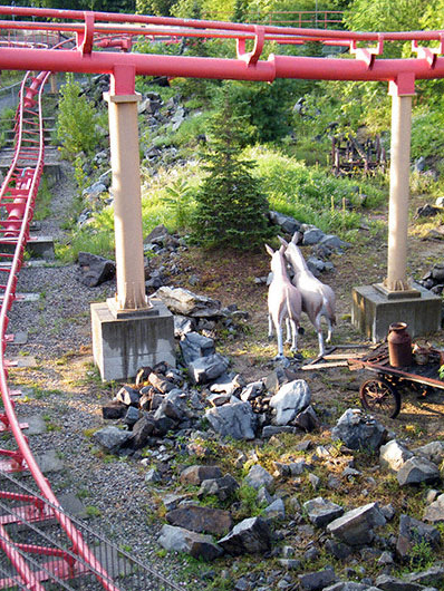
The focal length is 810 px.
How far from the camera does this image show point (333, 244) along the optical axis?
49.0 feet

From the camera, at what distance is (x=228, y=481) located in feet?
24.2

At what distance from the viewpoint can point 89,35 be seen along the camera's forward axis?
363 inches

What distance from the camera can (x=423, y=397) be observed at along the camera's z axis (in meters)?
9.16

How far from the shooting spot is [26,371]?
10.5 meters

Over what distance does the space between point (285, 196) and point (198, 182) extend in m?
1.94

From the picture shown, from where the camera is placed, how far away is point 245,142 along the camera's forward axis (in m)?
21.7

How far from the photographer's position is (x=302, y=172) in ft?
59.9

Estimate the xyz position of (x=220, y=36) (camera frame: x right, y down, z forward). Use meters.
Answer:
(-0.02, -3.32, 10.46)

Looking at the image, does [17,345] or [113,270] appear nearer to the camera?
[17,345]

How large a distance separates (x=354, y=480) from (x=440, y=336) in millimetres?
4218

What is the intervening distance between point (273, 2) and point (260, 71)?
29.0 m

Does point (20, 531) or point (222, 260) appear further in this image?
point (222, 260)

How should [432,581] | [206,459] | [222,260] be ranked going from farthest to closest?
[222,260] > [206,459] > [432,581]

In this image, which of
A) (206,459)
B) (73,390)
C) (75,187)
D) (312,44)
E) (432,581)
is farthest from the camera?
(312,44)

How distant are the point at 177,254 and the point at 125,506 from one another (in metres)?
7.49

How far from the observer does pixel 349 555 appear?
6.43 m

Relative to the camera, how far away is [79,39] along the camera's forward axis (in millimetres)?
9463

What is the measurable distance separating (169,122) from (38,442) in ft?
64.4

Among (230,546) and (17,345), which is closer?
(230,546)

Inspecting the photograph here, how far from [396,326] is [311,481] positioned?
2.20m

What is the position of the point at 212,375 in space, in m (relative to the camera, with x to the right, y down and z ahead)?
(-0.12, 0.97, 9.83)

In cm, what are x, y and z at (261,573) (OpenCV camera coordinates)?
(31, 217, 626)
